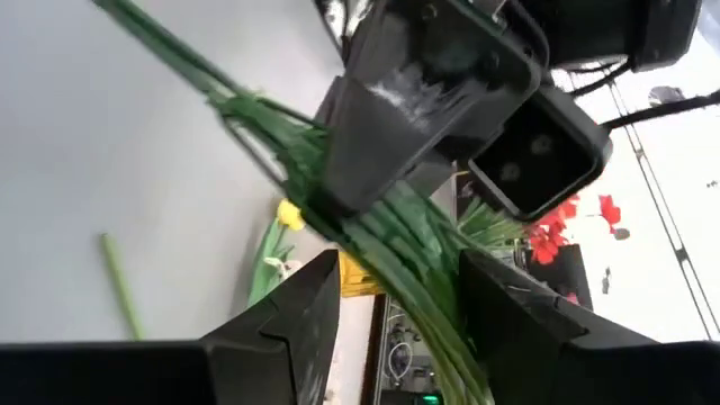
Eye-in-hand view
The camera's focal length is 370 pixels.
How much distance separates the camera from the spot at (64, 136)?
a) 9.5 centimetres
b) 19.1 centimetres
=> b
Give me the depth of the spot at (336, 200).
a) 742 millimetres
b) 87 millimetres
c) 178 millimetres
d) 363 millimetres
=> b
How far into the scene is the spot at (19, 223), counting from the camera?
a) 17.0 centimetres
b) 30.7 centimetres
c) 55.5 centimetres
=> a
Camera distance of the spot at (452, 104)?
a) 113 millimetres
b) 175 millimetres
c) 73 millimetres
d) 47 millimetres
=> a
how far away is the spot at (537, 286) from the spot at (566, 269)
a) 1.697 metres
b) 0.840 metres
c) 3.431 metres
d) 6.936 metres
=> c
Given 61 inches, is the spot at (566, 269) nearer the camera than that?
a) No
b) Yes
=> a
